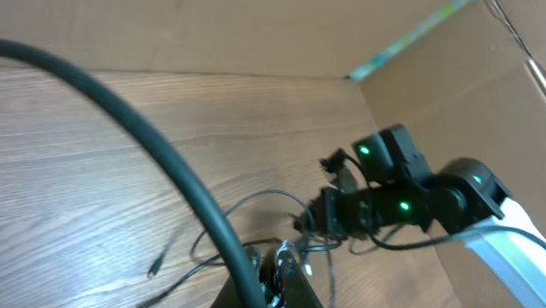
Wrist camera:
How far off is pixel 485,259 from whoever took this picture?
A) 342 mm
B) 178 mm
A
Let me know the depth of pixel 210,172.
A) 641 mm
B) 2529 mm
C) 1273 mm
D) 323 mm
A
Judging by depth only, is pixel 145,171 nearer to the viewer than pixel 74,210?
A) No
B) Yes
A
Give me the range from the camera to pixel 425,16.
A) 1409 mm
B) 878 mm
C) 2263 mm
B
